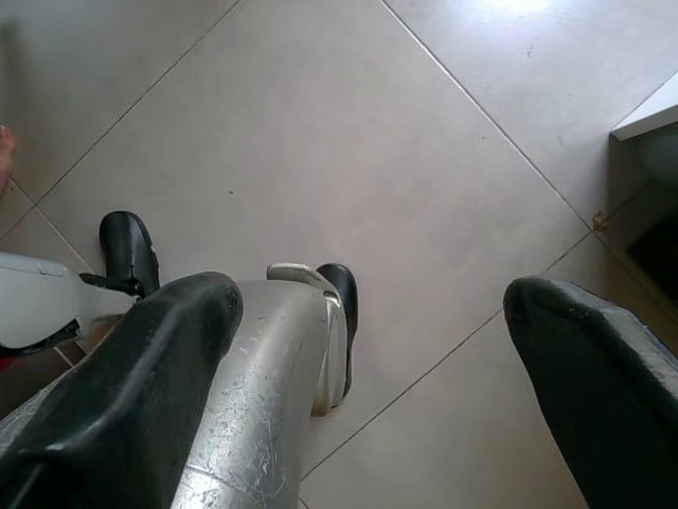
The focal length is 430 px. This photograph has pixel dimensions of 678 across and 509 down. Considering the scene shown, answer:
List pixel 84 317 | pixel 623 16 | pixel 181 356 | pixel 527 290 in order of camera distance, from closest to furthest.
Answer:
pixel 181 356
pixel 527 290
pixel 84 317
pixel 623 16

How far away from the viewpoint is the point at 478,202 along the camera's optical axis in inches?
24.38

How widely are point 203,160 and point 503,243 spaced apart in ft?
1.50

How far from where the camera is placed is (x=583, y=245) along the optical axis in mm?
616

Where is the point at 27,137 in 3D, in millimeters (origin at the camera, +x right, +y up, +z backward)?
(-481, 176, -659)

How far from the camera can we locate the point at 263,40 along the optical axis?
0.62 meters

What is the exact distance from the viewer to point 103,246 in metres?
0.63

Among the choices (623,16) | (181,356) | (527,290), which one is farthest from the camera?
(623,16)

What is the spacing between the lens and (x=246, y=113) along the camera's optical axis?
632mm

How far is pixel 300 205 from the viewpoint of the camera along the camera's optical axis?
0.63 metres

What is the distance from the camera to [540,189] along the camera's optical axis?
614 mm

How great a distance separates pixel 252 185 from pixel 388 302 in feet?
0.87

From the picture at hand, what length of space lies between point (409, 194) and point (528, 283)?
1.768ft

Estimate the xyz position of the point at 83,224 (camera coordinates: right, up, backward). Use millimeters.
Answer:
(-395, 42, -660)

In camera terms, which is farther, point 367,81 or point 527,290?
point 367,81

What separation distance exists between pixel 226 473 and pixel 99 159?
2.218 ft

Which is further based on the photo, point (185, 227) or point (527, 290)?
point (185, 227)

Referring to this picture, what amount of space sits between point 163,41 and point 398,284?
502 mm

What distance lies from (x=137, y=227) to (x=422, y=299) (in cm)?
43.3

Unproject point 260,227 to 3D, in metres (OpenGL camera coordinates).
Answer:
(-0.117, 0.035, -0.638)

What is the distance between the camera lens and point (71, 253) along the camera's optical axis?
665mm

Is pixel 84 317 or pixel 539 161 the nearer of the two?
pixel 84 317

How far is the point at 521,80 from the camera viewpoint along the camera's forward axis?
60.6cm
